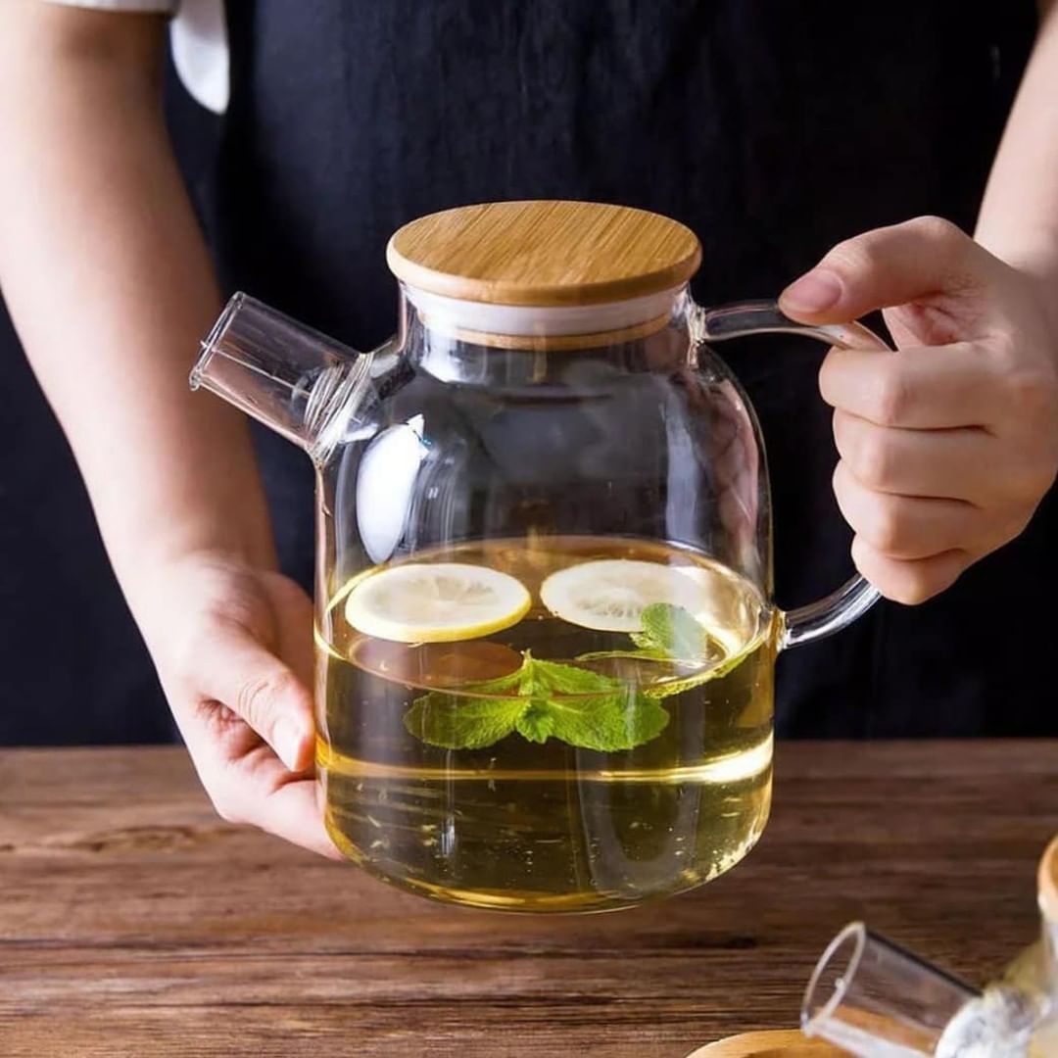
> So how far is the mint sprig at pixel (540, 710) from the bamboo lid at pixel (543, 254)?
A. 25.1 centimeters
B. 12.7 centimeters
B
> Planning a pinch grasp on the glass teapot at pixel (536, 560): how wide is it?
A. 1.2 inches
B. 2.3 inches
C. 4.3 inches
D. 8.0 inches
D
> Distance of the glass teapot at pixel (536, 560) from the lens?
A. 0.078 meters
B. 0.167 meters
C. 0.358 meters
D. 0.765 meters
D
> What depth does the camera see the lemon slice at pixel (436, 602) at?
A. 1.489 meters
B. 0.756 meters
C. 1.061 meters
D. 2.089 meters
B
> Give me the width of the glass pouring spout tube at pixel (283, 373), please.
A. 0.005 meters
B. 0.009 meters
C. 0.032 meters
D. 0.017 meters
C
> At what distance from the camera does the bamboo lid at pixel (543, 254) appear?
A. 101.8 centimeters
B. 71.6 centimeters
B
